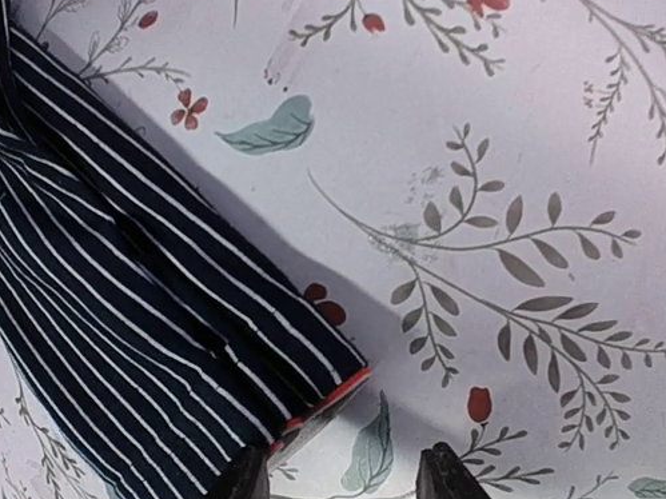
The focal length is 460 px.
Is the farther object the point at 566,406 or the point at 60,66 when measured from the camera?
the point at 60,66

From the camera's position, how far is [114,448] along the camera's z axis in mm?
126

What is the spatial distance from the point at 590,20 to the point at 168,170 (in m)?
0.120

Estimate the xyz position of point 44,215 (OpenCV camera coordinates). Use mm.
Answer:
(-94, -10, 128)

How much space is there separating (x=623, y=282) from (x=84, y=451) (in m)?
0.169

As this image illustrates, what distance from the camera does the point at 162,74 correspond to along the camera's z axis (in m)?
0.125

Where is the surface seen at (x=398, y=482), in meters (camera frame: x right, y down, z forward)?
(0.017, 0.063, 0.111)

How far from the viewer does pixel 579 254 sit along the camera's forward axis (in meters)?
0.095

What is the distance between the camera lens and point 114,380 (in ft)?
0.411

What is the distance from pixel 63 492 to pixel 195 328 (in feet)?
0.409

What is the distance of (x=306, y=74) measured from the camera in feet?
0.367

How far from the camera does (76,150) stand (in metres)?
0.125

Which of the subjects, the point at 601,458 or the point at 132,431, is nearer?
the point at 601,458

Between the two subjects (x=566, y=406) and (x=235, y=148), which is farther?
(x=235, y=148)

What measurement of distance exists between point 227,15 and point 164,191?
0.178 ft

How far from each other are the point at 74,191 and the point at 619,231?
15.0 centimetres

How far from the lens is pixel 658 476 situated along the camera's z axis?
90 mm

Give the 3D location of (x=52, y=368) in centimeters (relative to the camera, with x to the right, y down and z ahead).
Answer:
(-9.5, 4.1, 13.1)

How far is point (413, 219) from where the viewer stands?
10.6 centimetres

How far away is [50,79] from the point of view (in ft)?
0.426

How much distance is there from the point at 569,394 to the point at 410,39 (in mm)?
96
